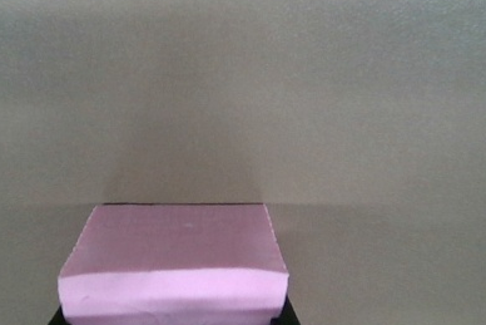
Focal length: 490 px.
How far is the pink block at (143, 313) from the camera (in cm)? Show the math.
True size ≈ 5.7 cm
Edges: (64, 313), (278, 313)
Apparent size = 278 - 64 = 214 px
Distance from the camera = focal length · true size / apparent size = 490 · 5.7 / 214 = 13.1 cm
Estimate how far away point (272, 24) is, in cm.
16.6
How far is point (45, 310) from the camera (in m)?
0.195
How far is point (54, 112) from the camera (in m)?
0.176
